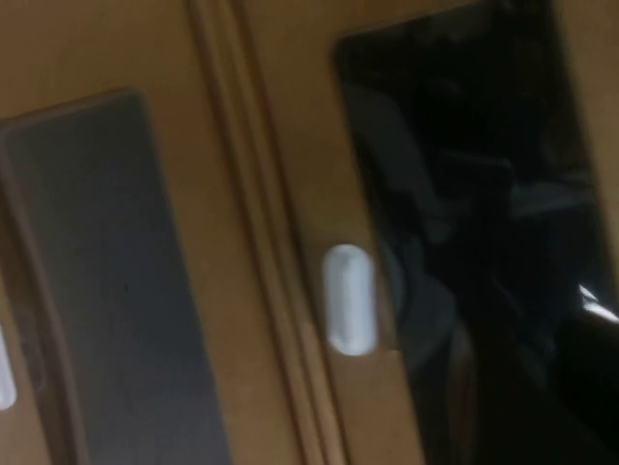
Point x=227, y=181 has a depth from the camera of 8.3 in.
The estimated depth of point x=341, y=65 from the camera is 7.9 in.
Seen from the camera, point x=223, y=393 lies at a depth of 8.7 in.
From where the picture was taken, point x=18, y=418 is about 9.4 in away.
Point x=540, y=135 has a depth from the camera of 7.6 in.
The z-distance from the camera to point x=316, y=83 is 8.0 in.
Judging by eye, point x=358, y=398 is 8.4 in from the camera.
A string stretched from point x=316, y=83 to point x=341, y=65 would measure 0.4 in.
